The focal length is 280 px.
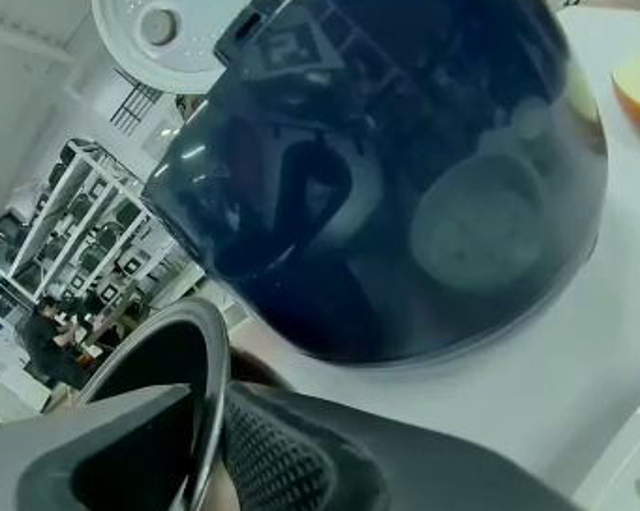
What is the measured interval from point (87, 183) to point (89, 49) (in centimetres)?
144.3

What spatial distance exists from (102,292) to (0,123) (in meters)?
2.266

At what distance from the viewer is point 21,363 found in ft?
10.581

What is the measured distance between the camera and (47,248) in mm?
2266

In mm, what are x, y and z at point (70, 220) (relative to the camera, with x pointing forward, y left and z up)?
(2197, 2589, 366)

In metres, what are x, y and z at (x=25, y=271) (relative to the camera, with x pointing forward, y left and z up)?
(2.239, 3.551, -0.258)

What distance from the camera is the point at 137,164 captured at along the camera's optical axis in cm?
244.7

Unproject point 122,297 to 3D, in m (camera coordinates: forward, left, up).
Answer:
(2.464, 2.017, -0.483)

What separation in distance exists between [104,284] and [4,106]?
2279 mm

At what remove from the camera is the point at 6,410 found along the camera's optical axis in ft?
8.230

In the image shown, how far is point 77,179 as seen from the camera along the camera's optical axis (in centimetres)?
207.3

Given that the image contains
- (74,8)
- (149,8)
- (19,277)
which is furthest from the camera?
(19,277)

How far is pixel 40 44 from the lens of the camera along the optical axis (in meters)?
1.205

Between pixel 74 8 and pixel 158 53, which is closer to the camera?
pixel 158 53

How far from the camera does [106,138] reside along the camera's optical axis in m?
2.216

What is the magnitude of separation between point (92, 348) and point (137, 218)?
1.460 meters

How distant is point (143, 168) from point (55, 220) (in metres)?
1.279

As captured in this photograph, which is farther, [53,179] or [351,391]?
[53,179]

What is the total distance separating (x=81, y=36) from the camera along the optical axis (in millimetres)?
1683

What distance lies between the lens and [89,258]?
2350mm

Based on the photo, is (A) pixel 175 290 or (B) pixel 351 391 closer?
(B) pixel 351 391

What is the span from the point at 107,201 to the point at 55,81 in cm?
150.2

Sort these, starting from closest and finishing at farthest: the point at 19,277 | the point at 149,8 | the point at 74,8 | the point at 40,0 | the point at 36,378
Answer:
the point at 149,8, the point at 40,0, the point at 74,8, the point at 19,277, the point at 36,378
